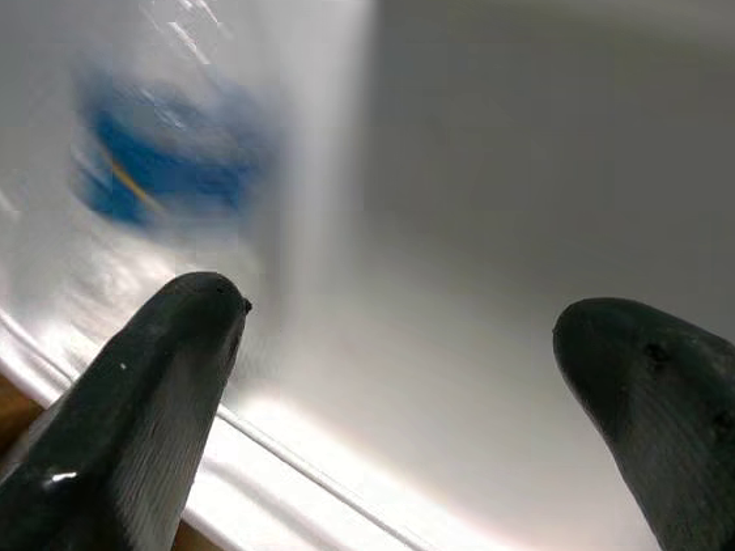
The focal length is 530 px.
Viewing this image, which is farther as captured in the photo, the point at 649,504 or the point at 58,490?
the point at 649,504

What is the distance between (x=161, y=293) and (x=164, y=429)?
0.026 metres

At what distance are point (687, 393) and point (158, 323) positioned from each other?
7.1 centimetres

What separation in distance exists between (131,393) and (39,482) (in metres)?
0.012

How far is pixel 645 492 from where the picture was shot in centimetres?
8.0

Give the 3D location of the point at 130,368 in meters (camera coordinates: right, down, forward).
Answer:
(-0.030, 0.012, 0.065)

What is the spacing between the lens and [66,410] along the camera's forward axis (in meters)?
0.060

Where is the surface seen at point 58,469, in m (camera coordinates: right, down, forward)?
(-0.032, 0.020, 0.054)

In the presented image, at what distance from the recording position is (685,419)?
0.223 feet

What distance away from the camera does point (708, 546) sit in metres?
0.067

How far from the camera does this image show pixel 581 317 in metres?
0.094

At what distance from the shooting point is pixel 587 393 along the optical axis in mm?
94

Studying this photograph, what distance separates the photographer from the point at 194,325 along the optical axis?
7.8 centimetres

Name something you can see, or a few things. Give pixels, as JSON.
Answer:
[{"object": "water bottle", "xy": [175, 156]}]

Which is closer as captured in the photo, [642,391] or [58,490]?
[58,490]

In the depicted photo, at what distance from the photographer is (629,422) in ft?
0.267

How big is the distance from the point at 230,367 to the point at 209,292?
1.8 cm
